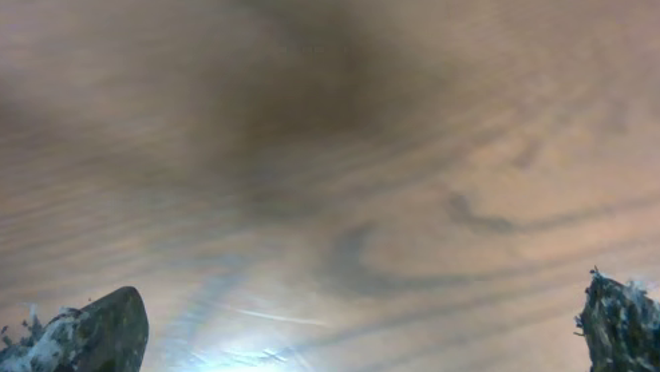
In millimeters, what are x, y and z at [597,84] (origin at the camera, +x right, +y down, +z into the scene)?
(182, -69, 283)

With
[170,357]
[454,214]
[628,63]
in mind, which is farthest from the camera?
[628,63]

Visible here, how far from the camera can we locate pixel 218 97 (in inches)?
9.88

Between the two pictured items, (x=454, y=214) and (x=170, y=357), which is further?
(x=454, y=214)

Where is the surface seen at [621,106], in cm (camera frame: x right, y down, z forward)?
(19.9, -5.4, 28.2)

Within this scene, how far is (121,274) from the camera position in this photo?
0.230 meters

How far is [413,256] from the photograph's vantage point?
0.249 meters

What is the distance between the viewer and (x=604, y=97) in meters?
0.282

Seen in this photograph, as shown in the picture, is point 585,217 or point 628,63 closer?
point 585,217

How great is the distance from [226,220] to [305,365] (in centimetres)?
8.9

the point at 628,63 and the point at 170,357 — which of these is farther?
the point at 628,63

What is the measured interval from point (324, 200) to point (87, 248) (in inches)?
4.94

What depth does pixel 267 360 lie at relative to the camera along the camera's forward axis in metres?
0.232

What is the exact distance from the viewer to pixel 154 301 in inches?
9.06

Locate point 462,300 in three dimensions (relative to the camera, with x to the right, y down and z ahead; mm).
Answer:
(77, 66, 249)

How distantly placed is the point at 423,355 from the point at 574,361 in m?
0.094

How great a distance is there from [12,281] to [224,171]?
115 mm

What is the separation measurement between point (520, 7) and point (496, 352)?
224mm

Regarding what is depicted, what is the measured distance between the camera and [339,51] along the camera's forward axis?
26.4cm

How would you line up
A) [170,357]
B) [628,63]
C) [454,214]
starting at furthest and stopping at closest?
[628,63] > [454,214] > [170,357]

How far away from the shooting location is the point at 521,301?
0.253 metres

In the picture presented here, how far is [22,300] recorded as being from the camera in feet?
0.733

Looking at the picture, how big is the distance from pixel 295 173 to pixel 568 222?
0.172 metres
